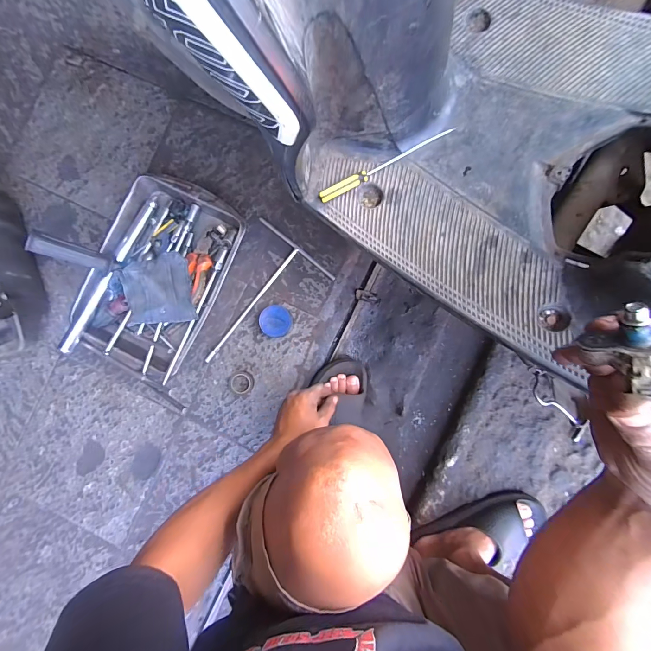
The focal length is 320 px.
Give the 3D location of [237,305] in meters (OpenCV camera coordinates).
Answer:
(-0.179, -0.041, 0.651)

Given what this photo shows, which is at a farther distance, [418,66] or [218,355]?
[218,355]

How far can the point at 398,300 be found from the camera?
0.668 meters

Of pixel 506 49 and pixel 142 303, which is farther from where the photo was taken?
pixel 142 303

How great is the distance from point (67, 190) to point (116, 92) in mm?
233

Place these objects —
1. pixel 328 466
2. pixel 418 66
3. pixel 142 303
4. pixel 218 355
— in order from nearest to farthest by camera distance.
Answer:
1. pixel 328 466
2. pixel 418 66
3. pixel 142 303
4. pixel 218 355

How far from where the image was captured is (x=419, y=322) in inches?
25.99

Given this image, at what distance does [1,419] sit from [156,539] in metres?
0.577

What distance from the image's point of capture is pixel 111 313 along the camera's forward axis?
0.614 meters

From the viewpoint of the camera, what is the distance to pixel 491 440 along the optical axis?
644 mm

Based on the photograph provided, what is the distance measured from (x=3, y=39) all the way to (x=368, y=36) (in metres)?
0.925

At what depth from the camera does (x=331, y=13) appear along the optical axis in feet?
0.800

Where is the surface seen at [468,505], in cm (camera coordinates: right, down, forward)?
(28.9, 36.6, 64.8)

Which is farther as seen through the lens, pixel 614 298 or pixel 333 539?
pixel 614 298

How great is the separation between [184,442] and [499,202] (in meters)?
0.686

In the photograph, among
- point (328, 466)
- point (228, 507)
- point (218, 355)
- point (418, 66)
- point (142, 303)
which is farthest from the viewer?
point (218, 355)

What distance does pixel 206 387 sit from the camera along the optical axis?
0.650 metres

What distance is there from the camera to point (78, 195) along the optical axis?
675mm

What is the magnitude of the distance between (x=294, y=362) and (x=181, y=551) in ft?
1.146

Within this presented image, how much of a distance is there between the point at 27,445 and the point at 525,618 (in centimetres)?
88.7

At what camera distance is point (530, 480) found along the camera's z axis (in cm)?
64.5

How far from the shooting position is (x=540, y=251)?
0.377 meters

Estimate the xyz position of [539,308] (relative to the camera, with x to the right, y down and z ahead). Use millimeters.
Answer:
(248, -20, 371)
